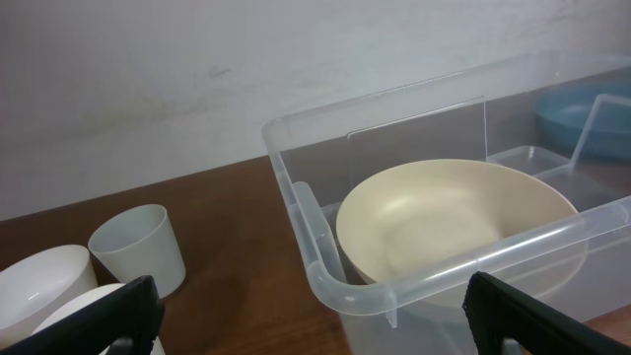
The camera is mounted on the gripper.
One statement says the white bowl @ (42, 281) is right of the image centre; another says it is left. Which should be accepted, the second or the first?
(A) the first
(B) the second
B
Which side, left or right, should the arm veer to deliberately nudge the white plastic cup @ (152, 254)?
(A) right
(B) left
B
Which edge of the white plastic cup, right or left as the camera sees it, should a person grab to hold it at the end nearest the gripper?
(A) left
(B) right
B
